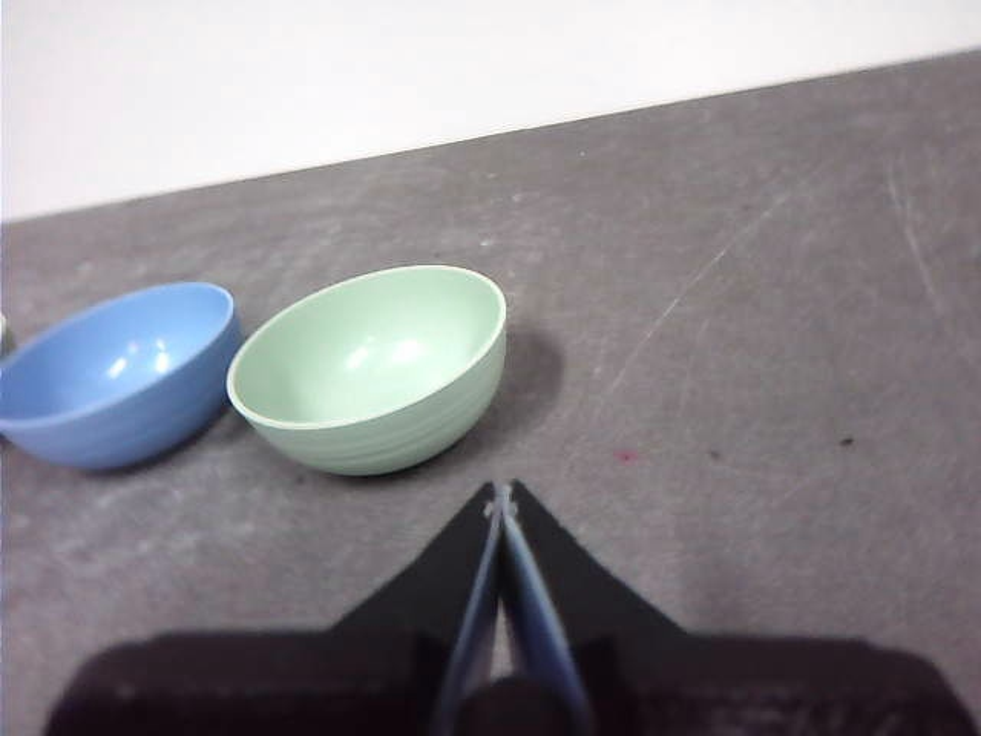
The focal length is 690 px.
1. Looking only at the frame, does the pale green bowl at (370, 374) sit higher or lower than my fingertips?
Higher.
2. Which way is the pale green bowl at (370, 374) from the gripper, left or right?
Left.
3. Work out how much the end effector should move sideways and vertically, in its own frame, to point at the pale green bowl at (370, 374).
Left by 76 mm, then down by 76 mm.
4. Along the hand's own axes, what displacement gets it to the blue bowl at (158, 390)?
Left by 171 mm, then down by 63 mm, then forward by 212 mm.
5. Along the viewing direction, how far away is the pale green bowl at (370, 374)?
395 mm.
